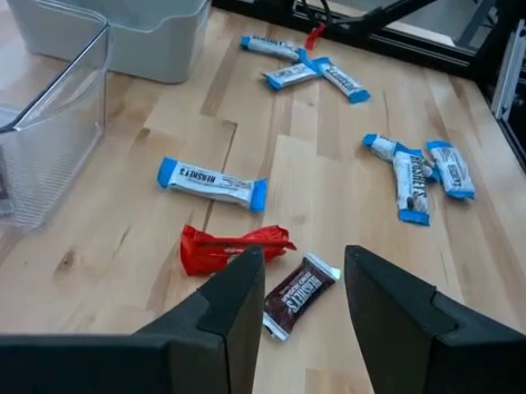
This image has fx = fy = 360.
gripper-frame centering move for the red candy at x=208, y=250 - left by 5.5 cm, then down by 6.6 cm
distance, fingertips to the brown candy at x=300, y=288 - 15.7 cm
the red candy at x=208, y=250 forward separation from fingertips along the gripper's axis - 12.7 cm
